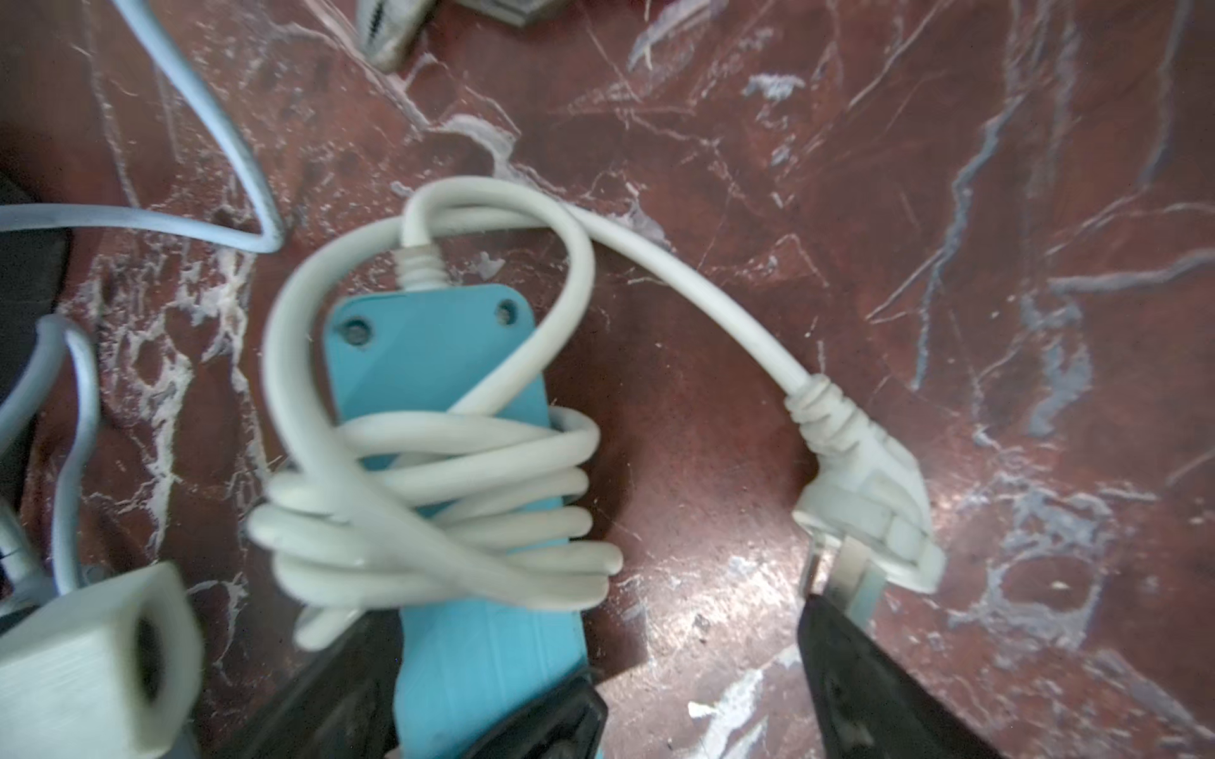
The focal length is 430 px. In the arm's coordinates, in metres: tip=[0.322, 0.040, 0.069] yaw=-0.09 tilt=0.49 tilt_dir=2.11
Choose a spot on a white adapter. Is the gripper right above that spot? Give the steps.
White adapter: pixel (93, 663)
Spot straight below the gripper: (650, 514)
Offset right in the picture: about -0.094 m
Offset up in the picture: about -0.003 m
Picture right, in the arm's axes = (cos(yaw), sin(yaw)) = (cos(-0.09), sin(-0.09)) = (0.996, -0.090)
Picture up, in the arm's axes = (-sin(yaw), cos(yaw)) = (0.090, 0.996)
Move = offset right * picture right + offset up * picture up = -0.094 * (0.996, -0.090) + (-0.003) * (0.090, 0.996) = (-0.094, 0.005) m
Target = tip + move = (0.322, 0.040) + (-0.094, 0.005) = (0.228, 0.045) m
Length of the move = sqrt((-0.094)^2 + 0.005^2) = 0.094 m
Lined up (within 0.02 m)? 0.094 >= 0.02, so no
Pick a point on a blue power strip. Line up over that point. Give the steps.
Blue power strip: pixel (454, 394)
Spot straight below the gripper: (650, 514)
Offset right in the picture: about -0.039 m
Offset up in the picture: about 0.045 m
Picture right, in the arm's axes = (cos(yaw), sin(yaw)) = (cos(-0.09), sin(-0.09)) = (0.996, -0.090)
Picture up, in the arm's axes = (-sin(yaw), cos(yaw)) = (0.090, 0.996)
Move = offset right * picture right + offset up * picture up = -0.039 * (0.996, -0.090) + 0.045 * (0.090, 0.996) = (-0.035, 0.048) m
Target = tip + move = (0.322, 0.040) + (-0.035, 0.048) = (0.287, 0.088) m
Length of the move = sqrt((-0.035)^2 + 0.048^2) = 0.059 m
Lined up before moving (within 0.02 m)? 0.059 >= 0.02, so no
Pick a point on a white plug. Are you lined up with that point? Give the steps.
White plug: pixel (868, 499)
Spot straight below the gripper: (650, 514)
Offset right in the picture: about 0.059 m
Offset up in the picture: about 0.020 m
Picture right, in the arm's axes = (cos(yaw), sin(yaw)) = (cos(-0.09), sin(-0.09)) = (0.996, -0.090)
Picture up, in the arm's axes = (-sin(yaw), cos(yaw)) = (0.090, 0.996)
Move = offset right * picture right + offset up * picture up = 0.059 * (0.996, -0.090) + 0.020 * (0.090, 0.996) = (0.061, 0.015) m
Target = tip + move = (0.322, 0.040) + (0.061, 0.015) = (0.383, 0.055) m
Length of the move = sqrt(0.061^2 + 0.015^2) = 0.063 m
Lined up (within 0.02 m)? 0.063 >= 0.02, so no
